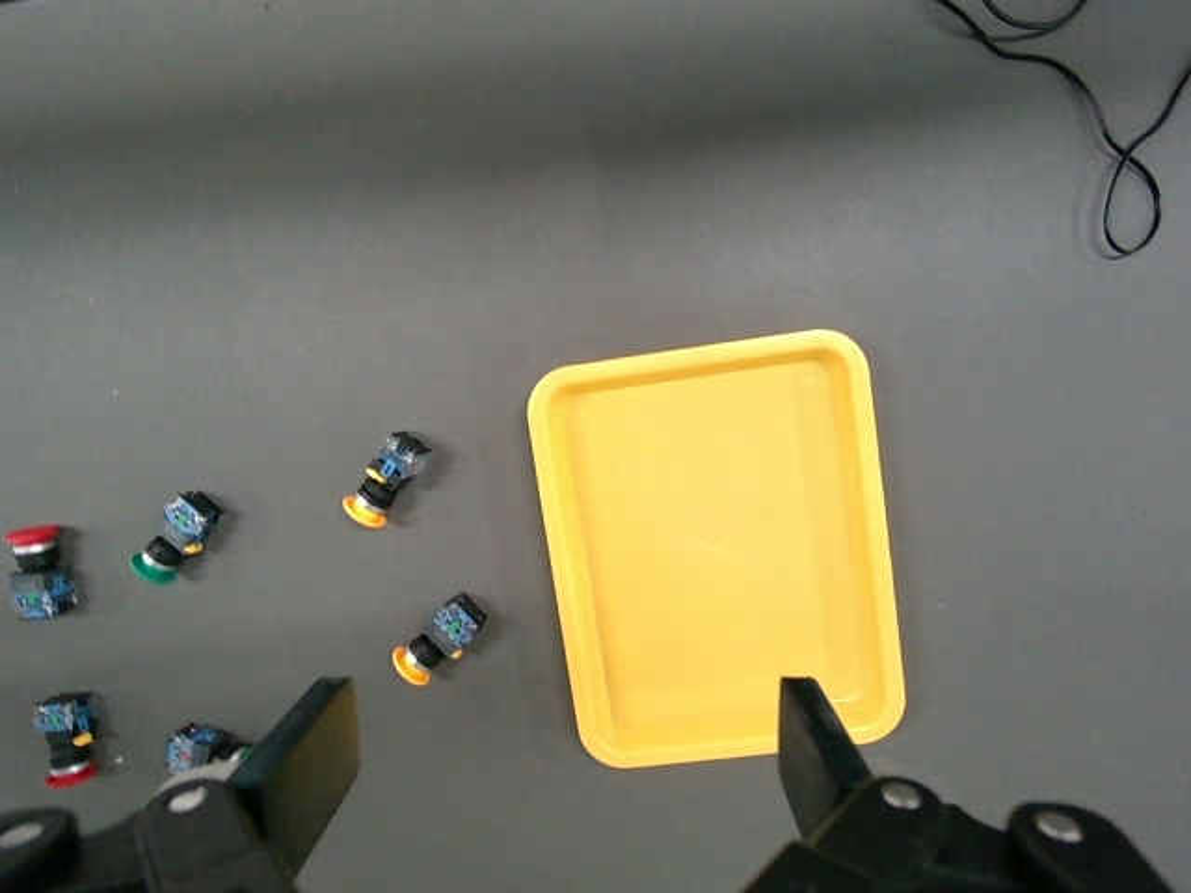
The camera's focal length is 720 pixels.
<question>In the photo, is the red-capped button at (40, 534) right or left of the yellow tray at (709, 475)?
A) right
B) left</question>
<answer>B</answer>
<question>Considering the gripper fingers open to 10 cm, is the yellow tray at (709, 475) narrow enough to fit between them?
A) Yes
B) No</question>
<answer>B</answer>
